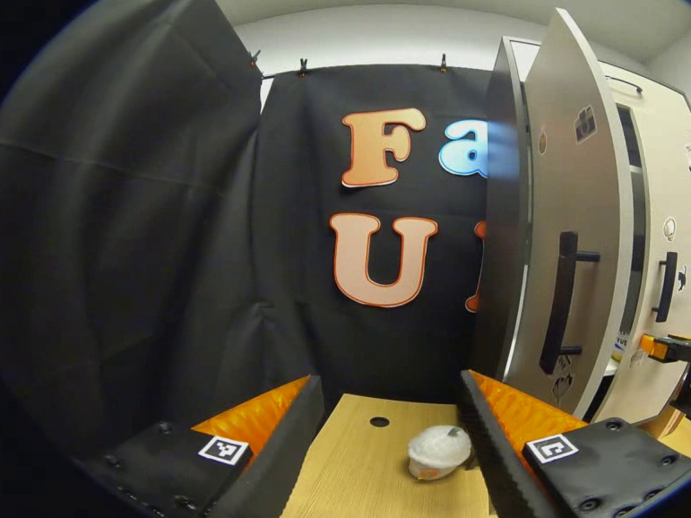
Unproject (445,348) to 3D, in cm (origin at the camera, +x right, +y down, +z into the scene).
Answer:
(29.7, 31.5, 79.8)

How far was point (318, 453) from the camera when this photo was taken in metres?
0.597

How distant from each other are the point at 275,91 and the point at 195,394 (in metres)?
1.114

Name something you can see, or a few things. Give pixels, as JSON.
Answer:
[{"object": "small white lidded cup", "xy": [439, 450]}, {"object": "table", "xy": [354, 504]}]

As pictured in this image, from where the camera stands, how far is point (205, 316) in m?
0.682

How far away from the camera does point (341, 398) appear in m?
0.879

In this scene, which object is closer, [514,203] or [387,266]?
[514,203]

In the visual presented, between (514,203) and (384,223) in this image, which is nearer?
(514,203)

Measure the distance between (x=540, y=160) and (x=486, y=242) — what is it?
14.73 inches

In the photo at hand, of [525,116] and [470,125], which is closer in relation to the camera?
[525,116]

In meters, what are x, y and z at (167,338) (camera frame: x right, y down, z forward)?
(-0.424, 0.210, 0.553)

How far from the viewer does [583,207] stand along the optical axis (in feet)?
0.686

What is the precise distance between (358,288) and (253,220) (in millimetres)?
407

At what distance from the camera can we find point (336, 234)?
0.836 m

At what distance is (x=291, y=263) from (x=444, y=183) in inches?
21.05

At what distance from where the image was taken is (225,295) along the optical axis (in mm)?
757

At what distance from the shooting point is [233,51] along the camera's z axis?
61.3 centimetres

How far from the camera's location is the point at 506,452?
0.063 meters
